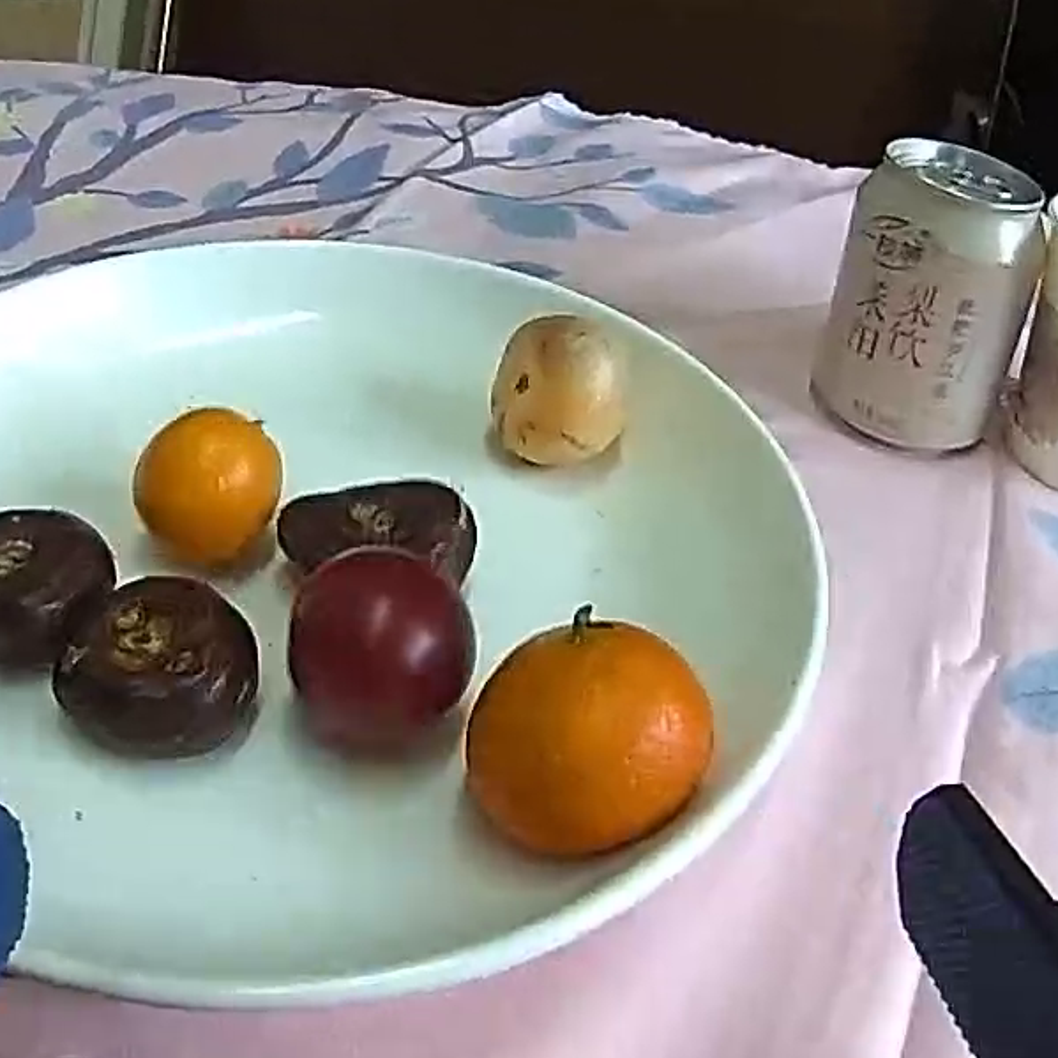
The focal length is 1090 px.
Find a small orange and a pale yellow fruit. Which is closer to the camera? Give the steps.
Small orange: at (207, 484), depth ≈ 25.0 cm
Pale yellow fruit: at (557, 391), depth ≈ 28.9 cm
Compare the depths: 25.0 < 28.9
Closer: small orange
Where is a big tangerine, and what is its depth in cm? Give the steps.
Position in the image: (590, 739)
Edges: (472, 803), (700, 678)
Size in the image = sqrt((700 - 472)^2 + (803 - 678)^2) = 260 px
Physical size ≈ 4.8 cm
Depth = focal length * physical size / size in the image = 1090 * 4.8 / 260 = 20.1 cm
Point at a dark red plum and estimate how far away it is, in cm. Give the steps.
Position in the image: (382, 649)
Edges: (380, 548), (380, 755)
Size in the image = 755 - 548 = 207 px
Physical size ≈ 4.1 cm
Depth = focal length * physical size / size in the image = 1090 * 4.1 / 207 = 21.6 cm
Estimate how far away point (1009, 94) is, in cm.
87.9
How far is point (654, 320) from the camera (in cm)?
39.1
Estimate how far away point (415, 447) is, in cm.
31.3
